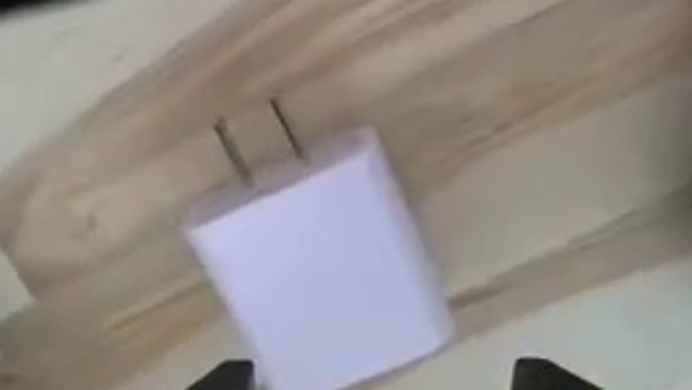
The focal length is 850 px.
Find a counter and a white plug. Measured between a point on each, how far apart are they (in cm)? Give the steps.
Counter: pixel (571, 37), depth ~ 17.3 cm
White plug: pixel (323, 263), depth ~ 17.0 cm
Offset in the image plane ~ 6.9 cm
Depth offset = 17.3 - 17.0 = 0.3 cm
Total distance = sqrt(offset in the image plane**2 + depth offset**2) = sqrt(6.9**2 + 0.3**2) = 6.9 cm
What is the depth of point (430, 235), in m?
0.189
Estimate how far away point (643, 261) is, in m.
0.188
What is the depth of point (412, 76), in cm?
17.8
